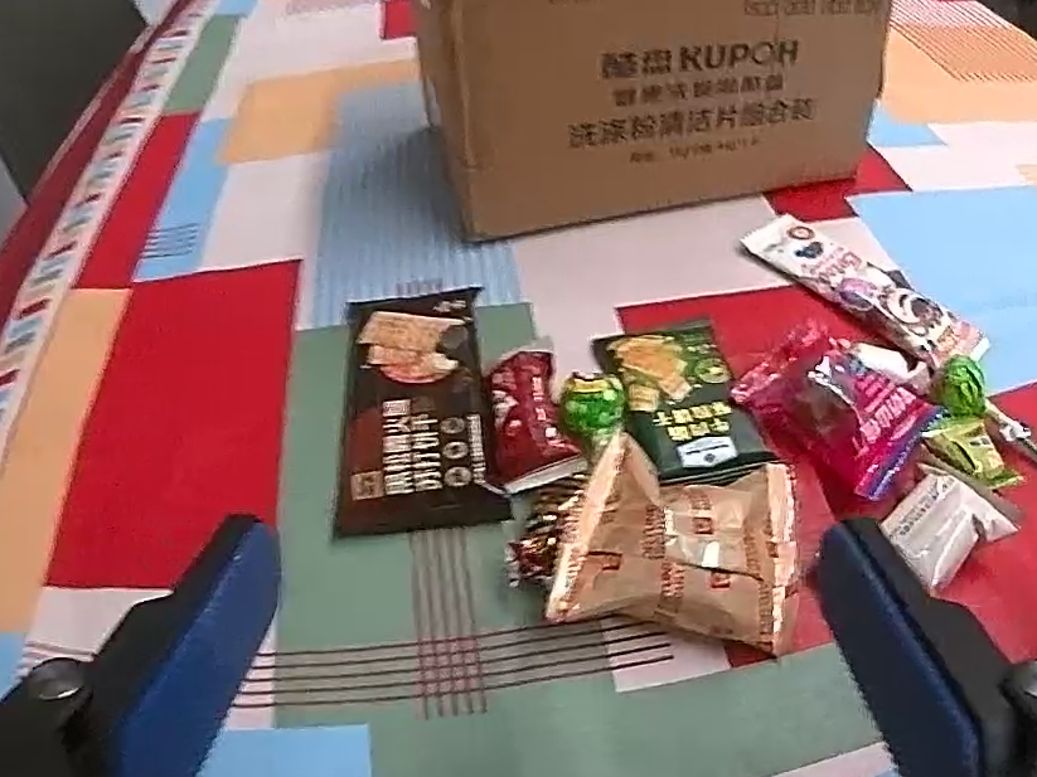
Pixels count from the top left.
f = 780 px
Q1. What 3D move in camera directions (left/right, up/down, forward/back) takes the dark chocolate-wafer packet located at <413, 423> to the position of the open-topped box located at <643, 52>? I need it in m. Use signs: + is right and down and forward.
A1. (0.09, -0.16, 0.05)

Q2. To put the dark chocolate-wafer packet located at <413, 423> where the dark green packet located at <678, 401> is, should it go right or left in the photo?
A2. right

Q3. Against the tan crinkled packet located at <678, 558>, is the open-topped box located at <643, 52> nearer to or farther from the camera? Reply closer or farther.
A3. farther

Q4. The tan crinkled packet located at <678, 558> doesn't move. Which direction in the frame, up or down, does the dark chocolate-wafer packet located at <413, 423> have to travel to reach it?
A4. down

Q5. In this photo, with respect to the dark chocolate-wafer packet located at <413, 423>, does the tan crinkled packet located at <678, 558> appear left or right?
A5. right

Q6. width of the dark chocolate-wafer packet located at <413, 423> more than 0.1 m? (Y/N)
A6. N

